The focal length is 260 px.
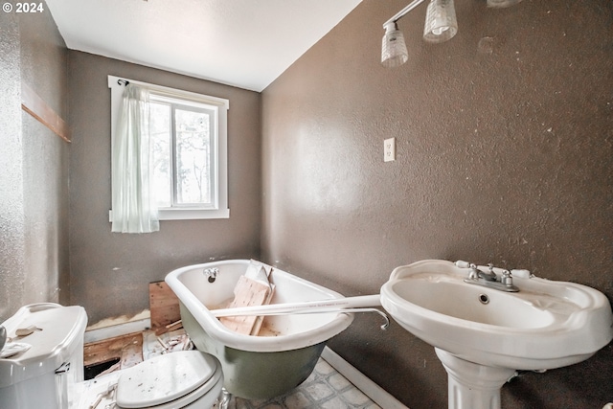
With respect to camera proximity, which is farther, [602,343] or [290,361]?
[290,361]

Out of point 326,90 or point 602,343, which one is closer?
point 602,343

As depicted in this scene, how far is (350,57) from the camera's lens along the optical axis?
165cm

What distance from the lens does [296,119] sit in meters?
2.21

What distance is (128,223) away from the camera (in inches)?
84.2

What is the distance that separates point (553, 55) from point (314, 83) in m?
1.43

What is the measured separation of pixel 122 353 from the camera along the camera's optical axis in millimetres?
1943

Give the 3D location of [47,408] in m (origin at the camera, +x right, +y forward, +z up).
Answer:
(-0.80, 0.79, -0.63)

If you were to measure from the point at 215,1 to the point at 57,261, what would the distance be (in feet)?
6.58

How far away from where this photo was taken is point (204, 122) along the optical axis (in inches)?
103

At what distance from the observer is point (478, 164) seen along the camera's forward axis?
3.40ft

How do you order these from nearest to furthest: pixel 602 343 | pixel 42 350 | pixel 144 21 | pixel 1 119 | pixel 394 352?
pixel 602 343
pixel 42 350
pixel 1 119
pixel 394 352
pixel 144 21

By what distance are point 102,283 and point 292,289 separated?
1647 millimetres

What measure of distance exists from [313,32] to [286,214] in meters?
1.45

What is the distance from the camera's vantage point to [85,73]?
2.08 metres

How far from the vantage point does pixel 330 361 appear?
5.74ft

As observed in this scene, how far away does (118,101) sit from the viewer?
7.10 ft

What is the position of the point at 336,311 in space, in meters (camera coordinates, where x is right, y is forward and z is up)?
(0.15, 1.25, -0.52)

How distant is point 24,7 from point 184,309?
1837mm

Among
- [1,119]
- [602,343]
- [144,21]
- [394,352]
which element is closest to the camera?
[602,343]

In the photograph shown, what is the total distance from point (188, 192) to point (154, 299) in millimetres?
1027

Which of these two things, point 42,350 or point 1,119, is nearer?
point 42,350

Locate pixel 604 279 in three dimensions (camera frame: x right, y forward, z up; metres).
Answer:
(0.87, 0.75, -0.22)
